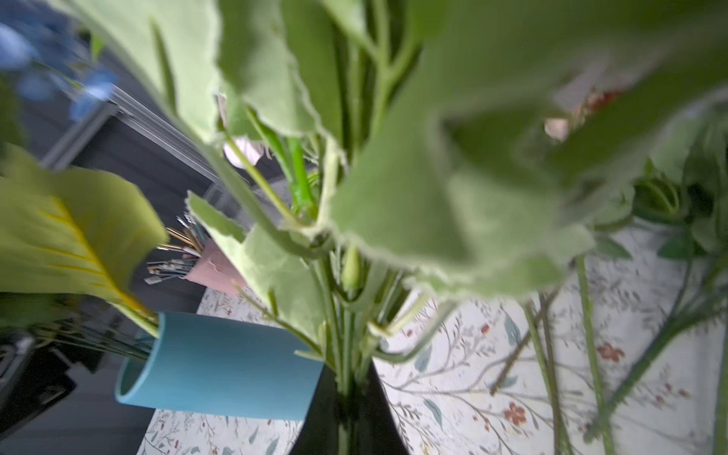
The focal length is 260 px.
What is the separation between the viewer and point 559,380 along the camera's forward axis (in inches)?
8.51

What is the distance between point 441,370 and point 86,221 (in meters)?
0.330

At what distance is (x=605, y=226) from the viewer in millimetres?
240

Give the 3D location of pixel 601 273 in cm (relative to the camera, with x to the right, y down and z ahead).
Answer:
(22.8, 4.4, 23.1)

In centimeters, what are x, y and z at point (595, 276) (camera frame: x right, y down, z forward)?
(22.3, 4.7, 23.2)

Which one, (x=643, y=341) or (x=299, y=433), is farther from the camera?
(x=643, y=341)

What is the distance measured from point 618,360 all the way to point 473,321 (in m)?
0.109

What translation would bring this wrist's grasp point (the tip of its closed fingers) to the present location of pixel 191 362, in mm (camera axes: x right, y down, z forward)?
(-138, 66, 130)

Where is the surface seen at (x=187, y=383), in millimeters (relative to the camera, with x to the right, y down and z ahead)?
(-142, 132, 222)

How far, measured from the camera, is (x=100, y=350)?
0.279 metres

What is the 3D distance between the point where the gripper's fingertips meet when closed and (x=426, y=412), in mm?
230

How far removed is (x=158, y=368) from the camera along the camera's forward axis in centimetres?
20.8

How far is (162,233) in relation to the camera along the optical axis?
0.717ft

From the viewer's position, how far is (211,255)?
518 mm

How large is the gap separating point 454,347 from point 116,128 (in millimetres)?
841

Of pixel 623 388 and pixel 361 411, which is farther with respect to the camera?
pixel 623 388

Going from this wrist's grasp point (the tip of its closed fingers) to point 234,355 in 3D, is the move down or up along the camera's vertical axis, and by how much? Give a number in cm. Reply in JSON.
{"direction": "down", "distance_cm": 7.5}

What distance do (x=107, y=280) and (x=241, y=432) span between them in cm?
33.1

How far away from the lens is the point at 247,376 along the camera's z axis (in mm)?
258

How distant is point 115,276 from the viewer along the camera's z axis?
0.198m

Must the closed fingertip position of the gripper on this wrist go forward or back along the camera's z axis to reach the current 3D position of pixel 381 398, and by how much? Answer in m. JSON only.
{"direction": "back", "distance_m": 0.024}

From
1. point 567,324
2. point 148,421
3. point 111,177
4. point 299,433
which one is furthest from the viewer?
point 148,421

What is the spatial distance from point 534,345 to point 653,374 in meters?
0.071

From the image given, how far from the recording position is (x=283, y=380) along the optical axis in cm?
28.6

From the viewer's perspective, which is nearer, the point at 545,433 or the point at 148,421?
the point at 545,433

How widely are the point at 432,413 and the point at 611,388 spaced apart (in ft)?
0.486

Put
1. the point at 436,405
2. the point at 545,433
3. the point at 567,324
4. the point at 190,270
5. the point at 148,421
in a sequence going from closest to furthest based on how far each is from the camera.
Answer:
the point at 545,433, the point at 567,324, the point at 436,405, the point at 190,270, the point at 148,421
